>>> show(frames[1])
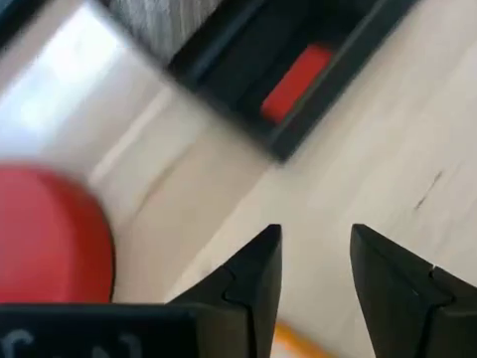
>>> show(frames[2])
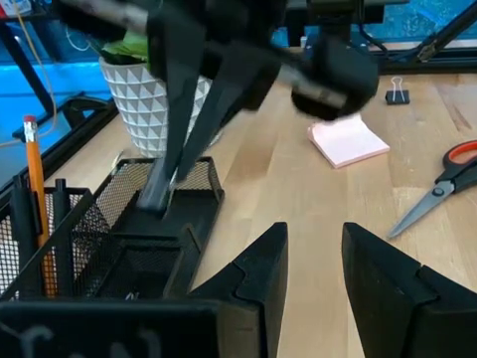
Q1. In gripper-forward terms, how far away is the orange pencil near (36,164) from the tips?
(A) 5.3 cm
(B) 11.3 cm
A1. B

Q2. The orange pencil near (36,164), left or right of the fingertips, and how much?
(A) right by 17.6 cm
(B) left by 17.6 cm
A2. B

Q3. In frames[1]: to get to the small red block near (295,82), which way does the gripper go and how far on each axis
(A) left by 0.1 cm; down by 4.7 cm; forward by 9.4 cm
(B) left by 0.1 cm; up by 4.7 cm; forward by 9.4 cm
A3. B

